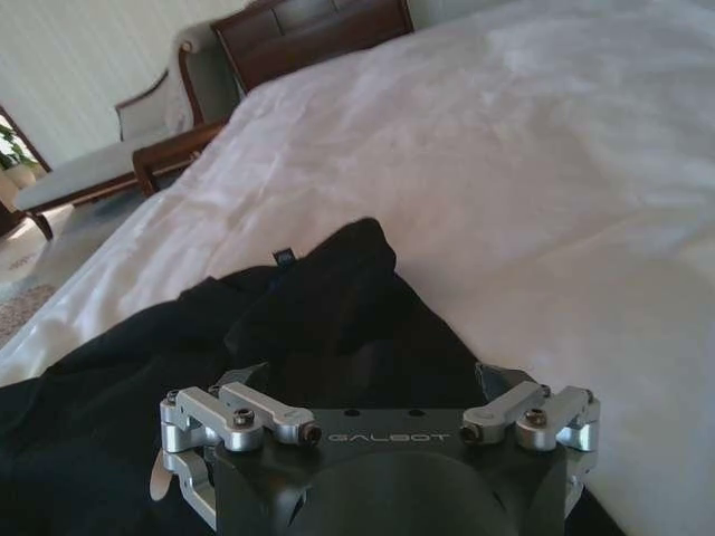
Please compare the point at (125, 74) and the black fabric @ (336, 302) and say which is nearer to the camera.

The black fabric @ (336, 302)

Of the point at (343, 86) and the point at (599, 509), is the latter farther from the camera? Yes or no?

No

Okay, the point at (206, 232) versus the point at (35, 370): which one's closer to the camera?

The point at (35, 370)

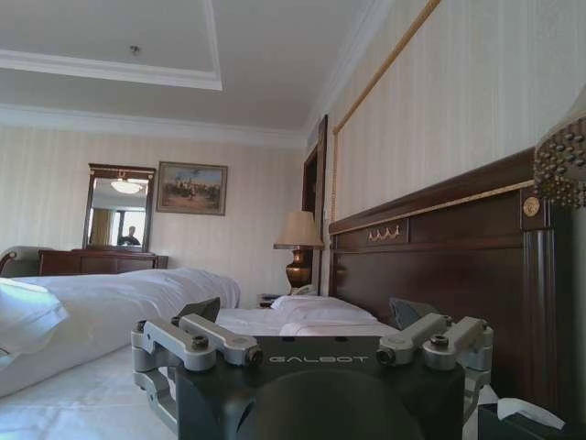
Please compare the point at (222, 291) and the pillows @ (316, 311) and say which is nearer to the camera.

The pillows @ (316, 311)

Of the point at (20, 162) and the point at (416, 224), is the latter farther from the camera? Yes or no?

No

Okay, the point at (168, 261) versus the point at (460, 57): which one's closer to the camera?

The point at (460, 57)

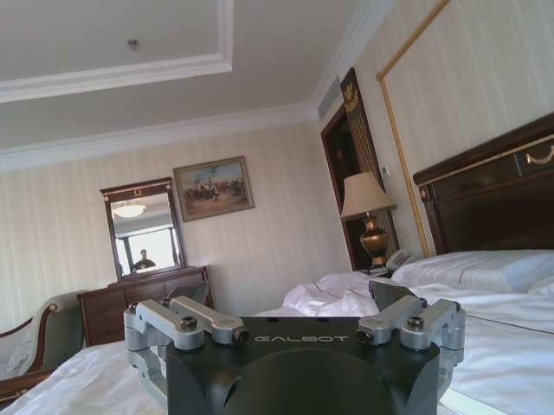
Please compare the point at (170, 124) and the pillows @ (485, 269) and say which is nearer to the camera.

The pillows @ (485, 269)

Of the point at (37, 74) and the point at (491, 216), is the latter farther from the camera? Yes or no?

No

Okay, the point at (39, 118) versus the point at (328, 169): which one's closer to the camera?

The point at (39, 118)

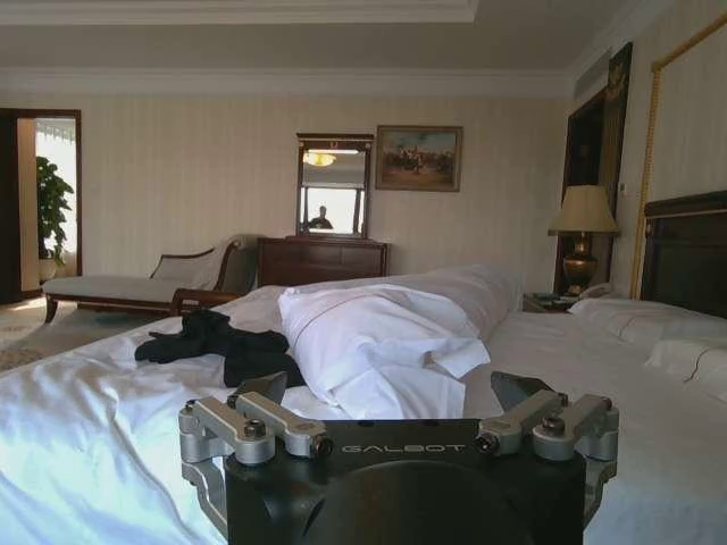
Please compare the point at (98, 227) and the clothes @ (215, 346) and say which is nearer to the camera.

The clothes @ (215, 346)

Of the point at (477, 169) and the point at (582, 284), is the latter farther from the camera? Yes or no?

No

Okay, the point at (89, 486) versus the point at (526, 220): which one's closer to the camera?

The point at (89, 486)

